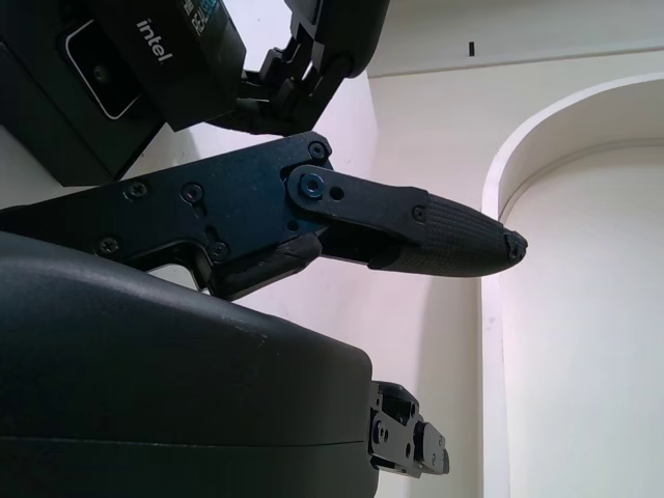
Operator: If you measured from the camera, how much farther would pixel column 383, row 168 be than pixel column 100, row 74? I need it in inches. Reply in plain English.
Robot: The difference in camera distance, pixel column 383, row 168 minus pixel column 100, row 74, is 36.5 inches.
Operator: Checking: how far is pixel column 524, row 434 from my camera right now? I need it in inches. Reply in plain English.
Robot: The distance from the camera to pixel column 524, row 434 comes out to 23.5 inches.
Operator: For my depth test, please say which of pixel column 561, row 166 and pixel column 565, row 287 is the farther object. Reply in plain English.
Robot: Of pixel column 561, row 166 and pixel column 565, row 287, the one sitting further away is pixel column 561, row 166.
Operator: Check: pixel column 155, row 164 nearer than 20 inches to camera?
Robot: Yes.
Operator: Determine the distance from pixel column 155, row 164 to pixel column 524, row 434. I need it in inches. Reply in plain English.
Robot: The distance from pixel column 155, row 164 to pixel column 524, row 434 is 23.9 inches.
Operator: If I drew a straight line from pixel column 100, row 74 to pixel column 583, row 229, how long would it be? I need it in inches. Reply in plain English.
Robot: Taking depth into account, pixel column 100, row 74 and pixel column 583, row 229 are 32.3 inches apart.
